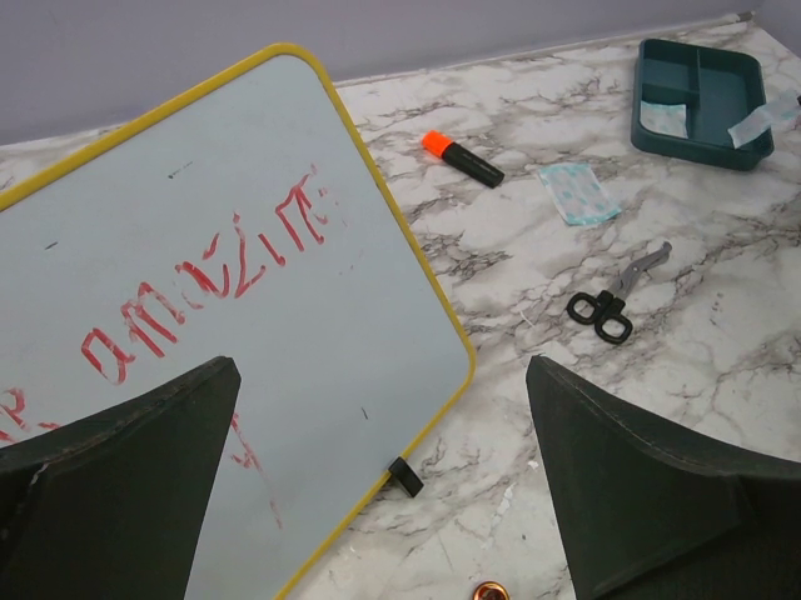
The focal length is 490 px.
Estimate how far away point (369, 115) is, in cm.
62.1
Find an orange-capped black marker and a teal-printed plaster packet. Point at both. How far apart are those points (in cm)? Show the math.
Orange-capped black marker: pixel (438, 144), depth ~ 57.2 cm
Teal-printed plaster packet: pixel (582, 203), depth ~ 54.4 cm
Gap in the image plane ~ 17.5 cm
Depth gap = 57.2 - 54.4 = 2.8 cm
Total distance = sqrt(gap in the image plane**2 + depth gap**2) = sqrt(17.5**2 + 2.8**2) = 17.7 cm
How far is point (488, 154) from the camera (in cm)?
58.6
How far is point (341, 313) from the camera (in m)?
0.320
